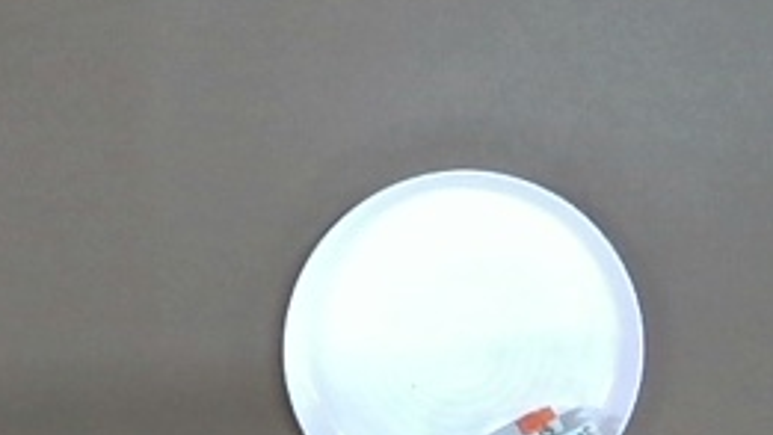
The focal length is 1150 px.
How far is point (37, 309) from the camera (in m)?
0.608
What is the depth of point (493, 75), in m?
0.590
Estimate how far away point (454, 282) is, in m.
0.596
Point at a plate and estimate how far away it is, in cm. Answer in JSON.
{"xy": [463, 303], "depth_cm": 59.7}
